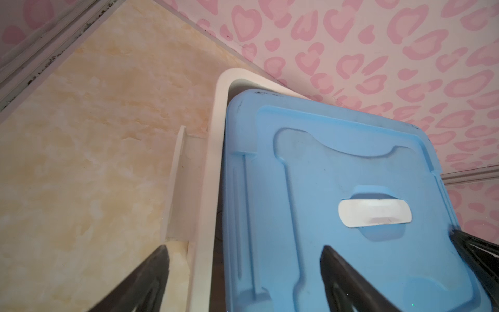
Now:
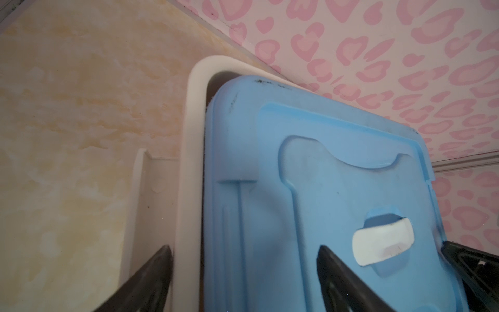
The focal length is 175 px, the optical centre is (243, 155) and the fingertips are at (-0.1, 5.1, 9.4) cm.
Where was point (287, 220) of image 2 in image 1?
[280, 184]
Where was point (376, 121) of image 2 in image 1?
[366, 118]
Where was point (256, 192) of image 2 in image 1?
[256, 162]
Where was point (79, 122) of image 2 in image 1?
[122, 118]
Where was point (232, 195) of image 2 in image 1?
[239, 163]
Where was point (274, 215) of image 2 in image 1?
[269, 179]
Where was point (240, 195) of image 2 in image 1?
[245, 163]
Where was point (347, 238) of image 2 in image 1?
[333, 204]
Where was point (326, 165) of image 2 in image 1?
[313, 149]
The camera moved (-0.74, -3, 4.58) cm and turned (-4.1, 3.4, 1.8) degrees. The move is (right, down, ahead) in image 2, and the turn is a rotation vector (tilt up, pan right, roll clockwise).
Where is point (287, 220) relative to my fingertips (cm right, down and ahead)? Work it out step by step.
Same point in image 1: (280, 184)
Lens distortion: small
Corrected for the turn = (280, 184) rotated by (4.1, -3.4, -1.8) degrees = (270, 170)
Disparity in y = 170 - 220 = -50 px
Pixels from centre = 170 - 155 = 15 px
Depth = (focal length * move down - pixels from centre * move ahead) / disparity = (175 * (-3) - 15 * 4.58) / (-50) = (-525 - 68.7) / (-50) = -593.7 / (-50) = 11.9 cm
Right of the camera: about 3.0 cm
Down from the camera: about 4.2 cm
Offset = (right, down, depth) - fingertips = (3.0, 4.2, 11.9) - (-0.1, 5.1, 9.4) = (3.1, -0.9, 2.5) cm
Is that point where the fingertips would close? no
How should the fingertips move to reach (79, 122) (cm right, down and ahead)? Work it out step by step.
Same point in image 1: (122, 118)
Lens distortion: small
Corrected for the turn = (122, 118) rotated by (4.1, -3.4, -1.8) degrees = (102, 107)
Disparity in x = 102 - 79 = 23 px
Pixels from centre = 102 - 243 = -141 px
Depth = (focal length * move right - pixels from centre * move ahead) / disparity = (175 * (-0.74) - (-141) * 4.58) / 23 = (-129.5 - (-645.78)) / 23 = 516.28 / 23 = 22.4 cm
Right of the camera: about -20.9 cm
Down from the camera: about -3.9 cm
Offset = (right, down, depth) - fingertips = (-20.9, -3.9, 22.4) - (-0.1, 5.1, 9.4) = (-20.8, -9.0, 13.0) cm
Is that point where the fingertips would close? no
